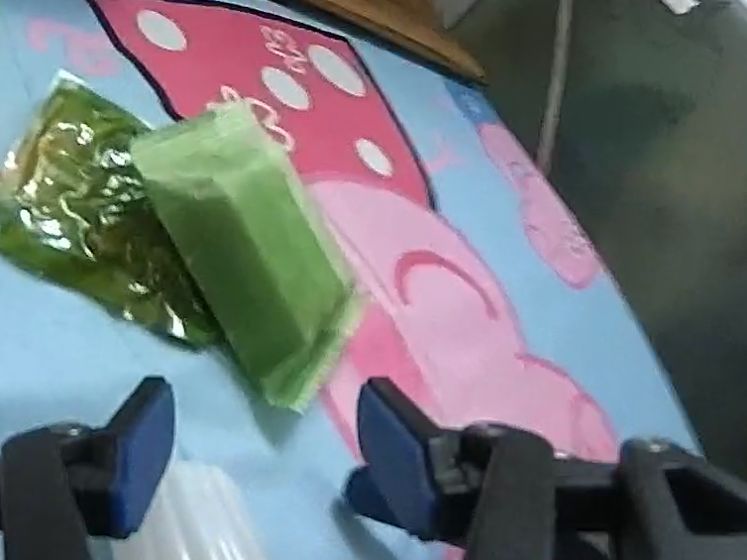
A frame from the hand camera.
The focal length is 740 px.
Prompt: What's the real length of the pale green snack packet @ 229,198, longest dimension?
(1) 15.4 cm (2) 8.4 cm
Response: (2) 8.4 cm

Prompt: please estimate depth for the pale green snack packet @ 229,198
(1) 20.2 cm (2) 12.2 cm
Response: (1) 20.2 cm

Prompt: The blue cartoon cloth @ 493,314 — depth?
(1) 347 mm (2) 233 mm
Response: (1) 347 mm

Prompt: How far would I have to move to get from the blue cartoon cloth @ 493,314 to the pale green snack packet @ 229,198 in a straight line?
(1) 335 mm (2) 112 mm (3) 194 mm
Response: (3) 194 mm

